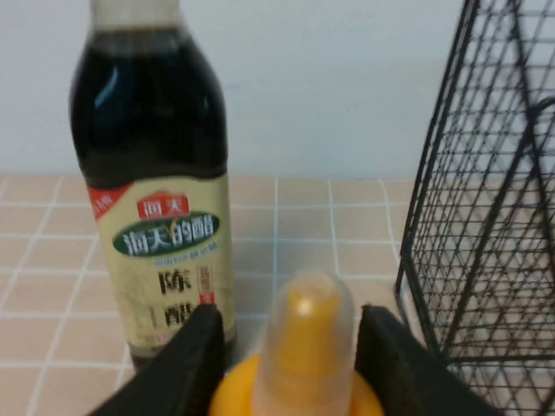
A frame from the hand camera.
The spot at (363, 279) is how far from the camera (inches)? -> 15.9in.
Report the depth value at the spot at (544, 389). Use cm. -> 32.5cm.
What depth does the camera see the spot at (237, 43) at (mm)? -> 410mm.
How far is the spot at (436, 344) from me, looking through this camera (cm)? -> 32.0cm.
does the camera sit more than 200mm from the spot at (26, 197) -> Yes.
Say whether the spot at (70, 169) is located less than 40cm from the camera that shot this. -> No.
